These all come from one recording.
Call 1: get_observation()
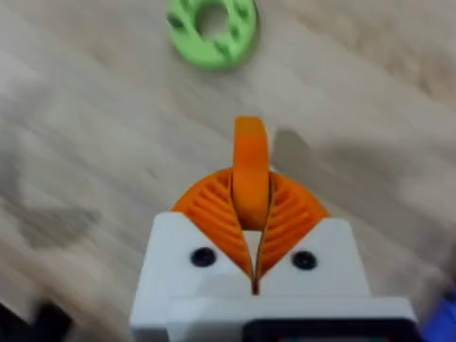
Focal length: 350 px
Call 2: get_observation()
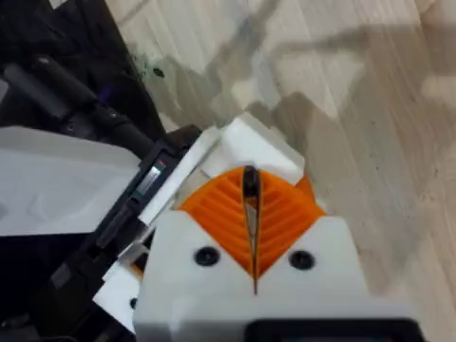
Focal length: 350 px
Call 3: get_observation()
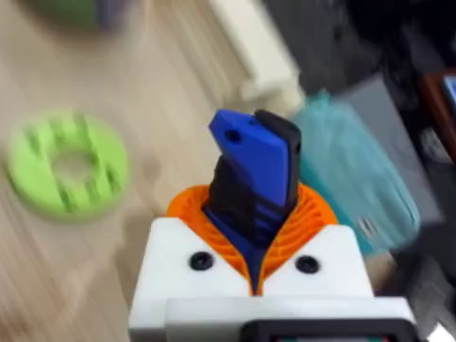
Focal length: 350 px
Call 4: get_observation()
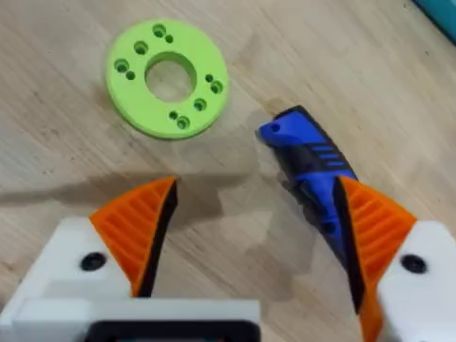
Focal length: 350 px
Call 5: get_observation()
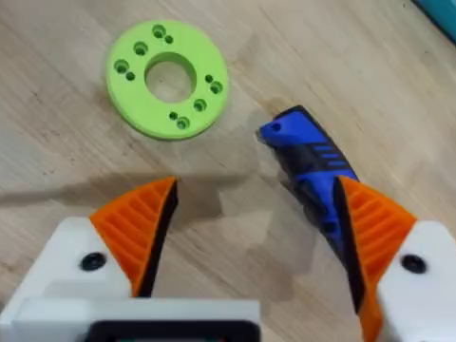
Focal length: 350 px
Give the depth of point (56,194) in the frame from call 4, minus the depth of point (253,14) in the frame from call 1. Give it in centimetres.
-9.9
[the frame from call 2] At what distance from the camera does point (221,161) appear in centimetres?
20.9
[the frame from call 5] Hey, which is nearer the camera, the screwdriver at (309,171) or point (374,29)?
screwdriver at (309,171)
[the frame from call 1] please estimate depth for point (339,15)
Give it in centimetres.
34.9
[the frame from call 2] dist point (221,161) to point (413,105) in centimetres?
21.6
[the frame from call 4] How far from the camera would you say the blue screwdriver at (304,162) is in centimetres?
27.3
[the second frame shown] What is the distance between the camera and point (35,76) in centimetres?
22.4
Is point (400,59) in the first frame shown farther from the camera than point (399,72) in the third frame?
No
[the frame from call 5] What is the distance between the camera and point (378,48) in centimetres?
33.5
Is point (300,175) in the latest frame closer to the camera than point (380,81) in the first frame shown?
Yes
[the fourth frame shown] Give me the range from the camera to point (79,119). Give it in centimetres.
25.6
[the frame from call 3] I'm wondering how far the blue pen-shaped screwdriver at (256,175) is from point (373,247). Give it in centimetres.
35.9
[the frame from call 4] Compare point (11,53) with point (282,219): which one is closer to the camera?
point (11,53)
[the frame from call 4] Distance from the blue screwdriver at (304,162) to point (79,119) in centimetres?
17.1
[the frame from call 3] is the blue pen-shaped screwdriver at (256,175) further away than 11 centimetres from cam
Yes
